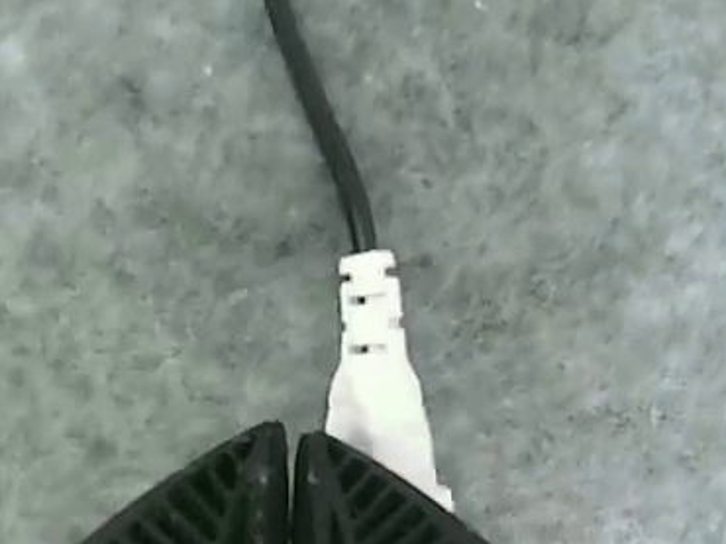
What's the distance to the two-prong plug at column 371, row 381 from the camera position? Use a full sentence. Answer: Relative to the camera, the two-prong plug at column 371, row 381 sits at a depth of 131 mm.
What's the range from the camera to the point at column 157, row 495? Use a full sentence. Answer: Seen from the camera, the point at column 157, row 495 lies at a depth of 107 mm.
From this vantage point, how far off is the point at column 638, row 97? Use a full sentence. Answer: The point at column 638, row 97 has a depth from the camera of 143 mm.
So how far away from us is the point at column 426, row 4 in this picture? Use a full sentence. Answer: From the viewpoint of this photo, the point at column 426, row 4 is 135 mm away.
